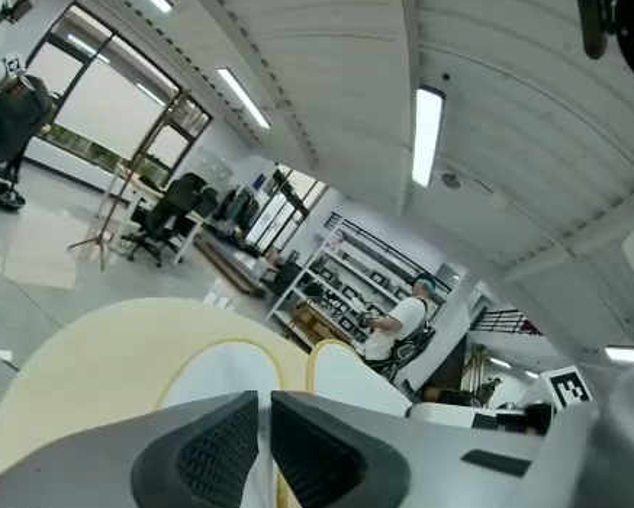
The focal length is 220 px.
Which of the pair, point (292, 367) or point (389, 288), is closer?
point (292, 367)

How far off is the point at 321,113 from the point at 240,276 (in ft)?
9.774

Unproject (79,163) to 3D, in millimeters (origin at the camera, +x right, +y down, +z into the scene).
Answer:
(-3764, -1721, 2234)

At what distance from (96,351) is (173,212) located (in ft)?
7.387

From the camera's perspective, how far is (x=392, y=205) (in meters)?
3.958

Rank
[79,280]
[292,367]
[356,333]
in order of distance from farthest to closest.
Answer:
[356,333]
[79,280]
[292,367]

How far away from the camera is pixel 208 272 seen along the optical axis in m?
3.248

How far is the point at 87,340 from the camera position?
7.99 inches

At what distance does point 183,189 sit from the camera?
1.943m

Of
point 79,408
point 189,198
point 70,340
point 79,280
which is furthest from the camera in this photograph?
point 189,198

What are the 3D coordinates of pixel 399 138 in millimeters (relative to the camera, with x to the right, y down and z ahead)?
(1001, -1350, 2512)

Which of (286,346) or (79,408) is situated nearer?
(79,408)

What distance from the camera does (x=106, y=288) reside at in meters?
1.193

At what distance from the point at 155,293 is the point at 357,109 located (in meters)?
3.004

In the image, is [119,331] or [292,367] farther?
[292,367]

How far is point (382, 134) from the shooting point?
264.7 cm

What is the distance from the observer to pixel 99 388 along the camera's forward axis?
0.163 meters

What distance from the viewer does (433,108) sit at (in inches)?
58.18

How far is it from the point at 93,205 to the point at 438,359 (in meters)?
7.256

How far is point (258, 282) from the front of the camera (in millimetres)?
3729

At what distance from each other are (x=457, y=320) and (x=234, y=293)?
535.7 cm

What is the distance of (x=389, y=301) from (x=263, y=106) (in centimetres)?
377.1

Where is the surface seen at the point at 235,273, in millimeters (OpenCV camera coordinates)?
(-1509, 352, 3900)
